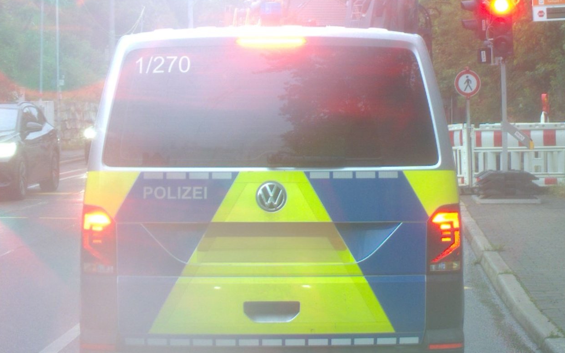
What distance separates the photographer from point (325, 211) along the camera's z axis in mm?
6992

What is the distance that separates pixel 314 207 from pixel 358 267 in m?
0.33

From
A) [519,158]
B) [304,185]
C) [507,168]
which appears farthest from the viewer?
[507,168]

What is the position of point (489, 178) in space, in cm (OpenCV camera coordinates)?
(301, 3, 2265)

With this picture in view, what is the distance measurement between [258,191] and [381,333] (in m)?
0.84

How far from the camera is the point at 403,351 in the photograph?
277 inches

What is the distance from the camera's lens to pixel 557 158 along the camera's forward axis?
79.0 feet

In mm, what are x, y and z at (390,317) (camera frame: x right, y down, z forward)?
(489, 630, 7025)

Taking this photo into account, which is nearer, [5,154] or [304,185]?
[304,185]

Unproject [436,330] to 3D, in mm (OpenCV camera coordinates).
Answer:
(684, 677, 6936)

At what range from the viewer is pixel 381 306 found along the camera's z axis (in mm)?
7003

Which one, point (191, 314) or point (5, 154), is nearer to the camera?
point (191, 314)

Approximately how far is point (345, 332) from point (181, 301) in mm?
748

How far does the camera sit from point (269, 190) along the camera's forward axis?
22.9 feet

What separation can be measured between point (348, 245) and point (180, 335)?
2.81 feet

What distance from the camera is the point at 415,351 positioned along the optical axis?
7.03 metres

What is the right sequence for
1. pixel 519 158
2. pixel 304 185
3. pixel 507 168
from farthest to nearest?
pixel 507 168 → pixel 519 158 → pixel 304 185

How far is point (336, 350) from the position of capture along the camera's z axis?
6999mm

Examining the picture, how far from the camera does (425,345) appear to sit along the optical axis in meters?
7.02

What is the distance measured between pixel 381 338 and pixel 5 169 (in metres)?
18.7

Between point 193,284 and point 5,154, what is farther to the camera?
point 5,154

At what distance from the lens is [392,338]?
23.0ft

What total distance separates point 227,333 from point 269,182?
0.70 metres
